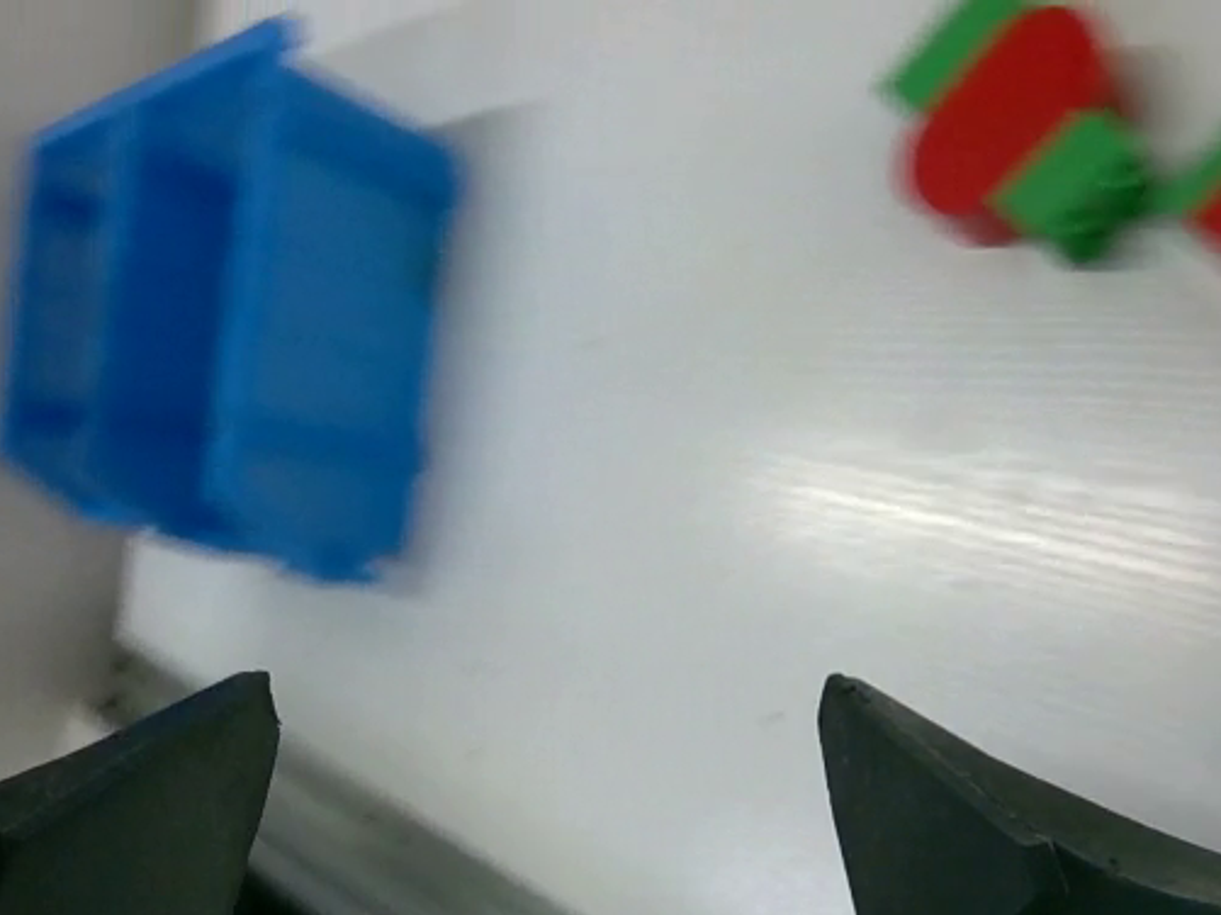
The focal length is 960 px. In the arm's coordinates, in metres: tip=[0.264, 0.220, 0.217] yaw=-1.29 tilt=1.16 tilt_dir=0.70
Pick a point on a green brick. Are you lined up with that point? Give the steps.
Green brick: pixel (1081, 188)
Where the gripper would land if it went straight down: (1011, 697)
Offset right in the picture ~ 0.038 m
Offset up in the picture ~ 0.136 m
Picture right, in the arm's axes = (cos(yaw), sin(yaw)) = (cos(-1.29), sin(-1.29)) = (0.277, -0.961)
Picture up, in the arm's axes = (-sin(yaw), cos(yaw)) = (0.961, 0.277)
Move = offset right * picture right + offset up * picture up = 0.038 * (0.277, -0.961) + 0.136 * (0.961, 0.277) = (0.141, 0.001) m
New position = tip + move = (0.264, 0.220) + (0.141, 0.001) = (0.405, 0.221) m
Distance to move = sqrt(0.141**2 + 0.001**2) = 0.141 m
Lined up (within 0.02 m)? 0.141 >= 0.02, so no
